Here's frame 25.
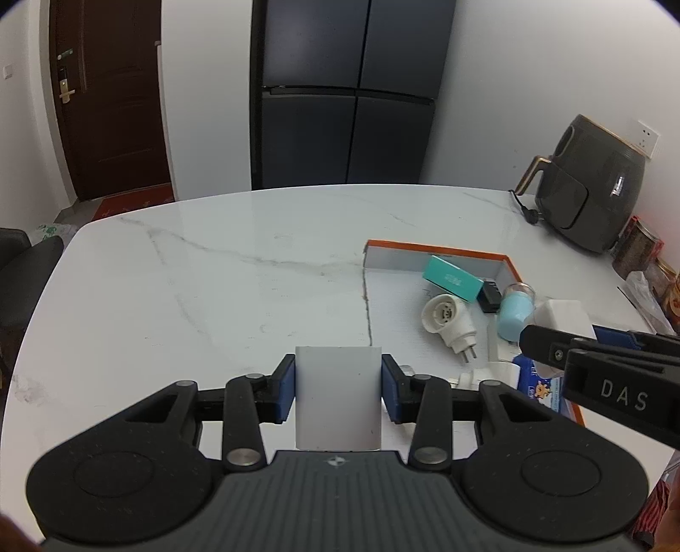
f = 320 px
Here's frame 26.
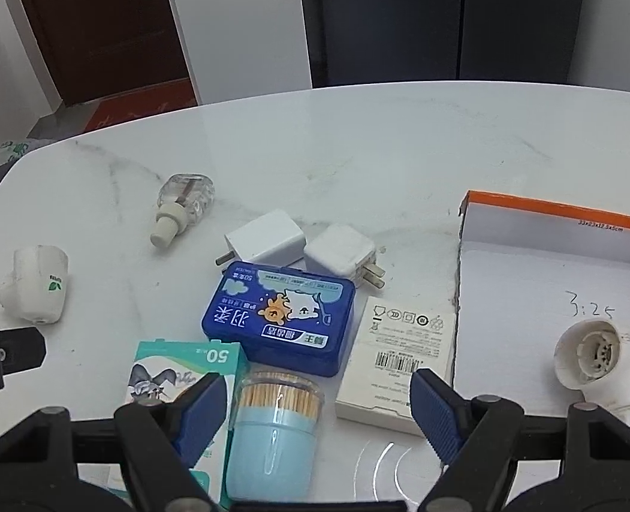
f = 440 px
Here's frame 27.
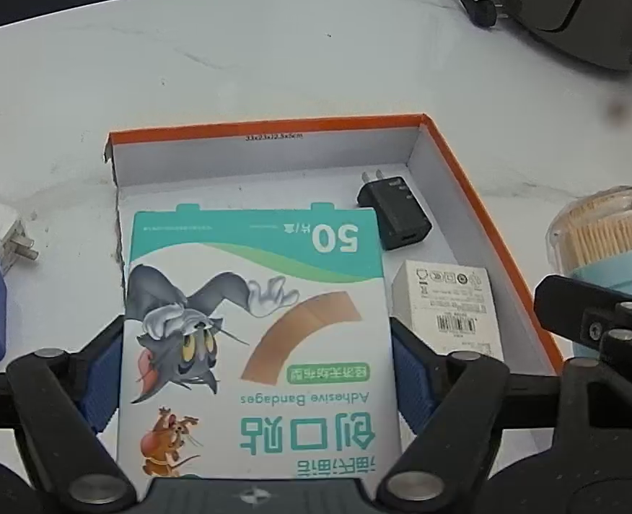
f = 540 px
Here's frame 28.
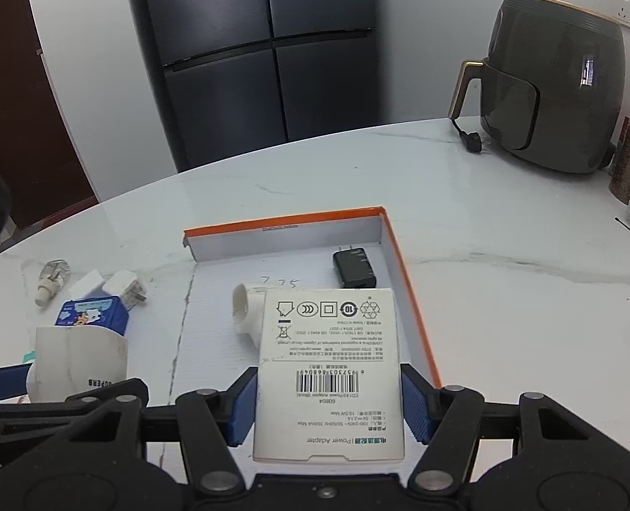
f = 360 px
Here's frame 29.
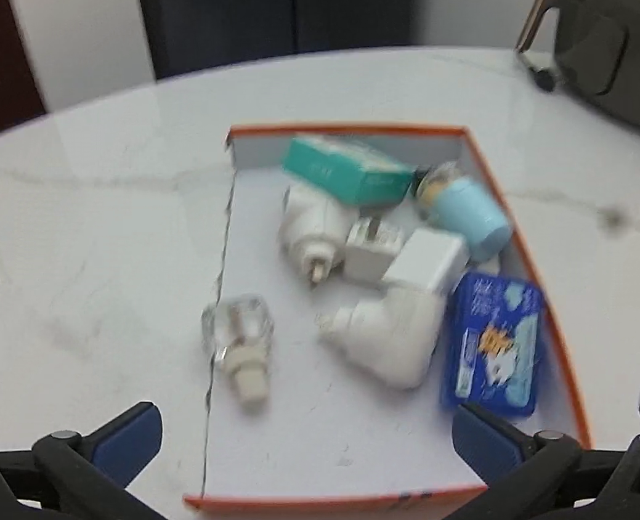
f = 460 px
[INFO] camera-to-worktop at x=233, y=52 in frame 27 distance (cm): 47.0
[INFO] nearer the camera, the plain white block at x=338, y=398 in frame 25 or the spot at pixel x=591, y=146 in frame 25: plain white block at x=338, y=398 in frame 25
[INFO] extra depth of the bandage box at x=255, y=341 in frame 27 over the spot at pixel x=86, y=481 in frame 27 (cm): 6.8
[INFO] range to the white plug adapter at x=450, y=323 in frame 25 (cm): 34.3
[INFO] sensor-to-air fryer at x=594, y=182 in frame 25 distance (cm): 50.0
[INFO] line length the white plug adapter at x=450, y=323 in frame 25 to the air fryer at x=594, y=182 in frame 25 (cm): 53.9
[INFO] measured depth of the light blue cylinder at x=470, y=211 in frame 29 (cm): 30.8
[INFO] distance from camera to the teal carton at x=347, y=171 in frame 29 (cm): 32.6
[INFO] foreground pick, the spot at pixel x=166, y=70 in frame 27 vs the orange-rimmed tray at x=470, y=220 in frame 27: orange-rimmed tray at x=470, y=220 in frame 27
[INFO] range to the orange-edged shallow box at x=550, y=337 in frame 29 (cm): 26.5
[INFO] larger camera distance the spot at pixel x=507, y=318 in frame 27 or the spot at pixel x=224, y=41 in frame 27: spot at pixel x=224, y=41 in frame 27
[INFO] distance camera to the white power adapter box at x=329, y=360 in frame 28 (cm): 13.1
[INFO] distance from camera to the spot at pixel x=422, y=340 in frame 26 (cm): 25.9
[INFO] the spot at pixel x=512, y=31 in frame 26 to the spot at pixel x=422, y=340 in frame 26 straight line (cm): 125.0
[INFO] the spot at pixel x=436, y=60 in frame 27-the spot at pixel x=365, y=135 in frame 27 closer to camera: spot at pixel x=365, y=135 in frame 27
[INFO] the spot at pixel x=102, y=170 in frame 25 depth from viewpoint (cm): 167.5
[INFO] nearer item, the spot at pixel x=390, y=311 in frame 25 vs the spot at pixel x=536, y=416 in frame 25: spot at pixel x=536, y=416 in frame 25
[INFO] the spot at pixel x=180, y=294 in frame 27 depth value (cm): 13.3
